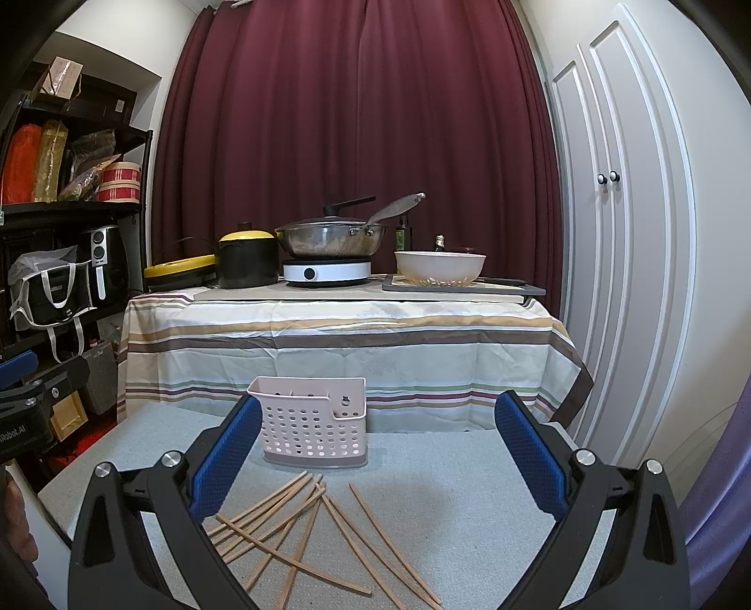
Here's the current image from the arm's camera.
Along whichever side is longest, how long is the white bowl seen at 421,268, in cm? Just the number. 20.7
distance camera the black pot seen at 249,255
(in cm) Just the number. 76.0
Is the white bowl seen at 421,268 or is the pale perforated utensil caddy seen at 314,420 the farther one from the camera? white bowl
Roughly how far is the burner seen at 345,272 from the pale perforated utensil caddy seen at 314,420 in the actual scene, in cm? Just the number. 41.2
